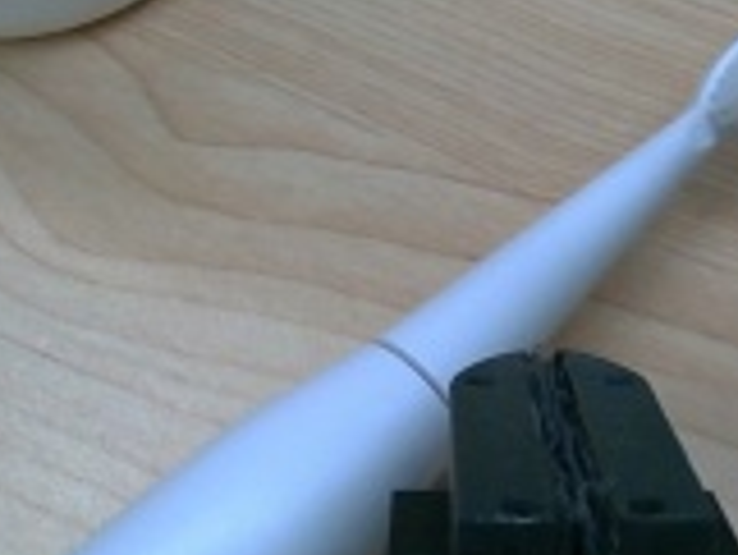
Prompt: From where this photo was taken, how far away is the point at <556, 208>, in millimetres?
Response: 137 millimetres.

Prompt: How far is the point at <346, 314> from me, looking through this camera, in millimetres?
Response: 140 millimetres.

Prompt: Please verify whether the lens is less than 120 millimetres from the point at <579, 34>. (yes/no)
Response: No.

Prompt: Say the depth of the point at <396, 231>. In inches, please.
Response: 5.8 inches.

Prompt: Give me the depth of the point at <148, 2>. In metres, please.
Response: 0.180 metres.

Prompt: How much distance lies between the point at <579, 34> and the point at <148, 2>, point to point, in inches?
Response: 2.9 inches.

